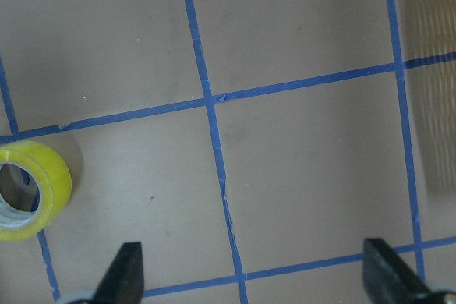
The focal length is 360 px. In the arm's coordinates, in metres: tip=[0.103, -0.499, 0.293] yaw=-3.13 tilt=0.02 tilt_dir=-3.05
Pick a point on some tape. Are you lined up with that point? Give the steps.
Tape: pixel (2, 222)
Where the gripper would land: (231, 140)
Error right in the image: about -0.276 m
Error up in the image: about -0.087 m
Image right, in the arm's axes = (cos(yaw), sin(yaw)) = (cos(-3.13), sin(-3.13)) = (-1.000, -0.012)
Image up, in the arm's axes = (-sin(yaw), cos(yaw)) = (0.012, -1.000)
Move = error right * image right + error up * image up = -0.276 * (-1.000, -0.012) + (-0.087) * (0.012, -1.000) = (0.275, 0.090) m
New position = tip + move = (0.103, -0.499) + (0.275, 0.090) = (0.378, -0.409) m
Distance to move = sqrt(0.275^2 + 0.090^2) = 0.289 m
Lined up (within 0.02 m)? 0.289 >= 0.02, so no
